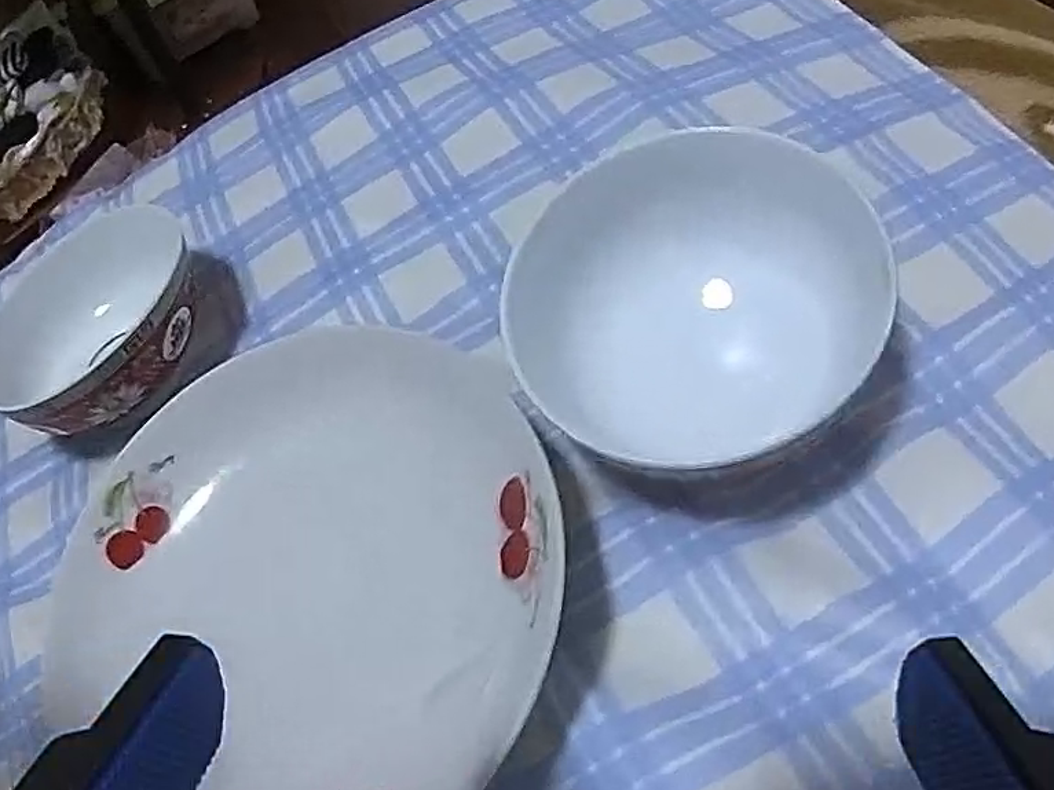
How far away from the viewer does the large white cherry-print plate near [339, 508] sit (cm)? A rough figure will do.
27 cm.
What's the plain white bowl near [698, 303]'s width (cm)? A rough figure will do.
11 cm.
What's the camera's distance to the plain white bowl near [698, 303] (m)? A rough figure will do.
0.27 m.
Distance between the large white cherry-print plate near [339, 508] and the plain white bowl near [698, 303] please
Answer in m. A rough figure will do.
0.13 m.
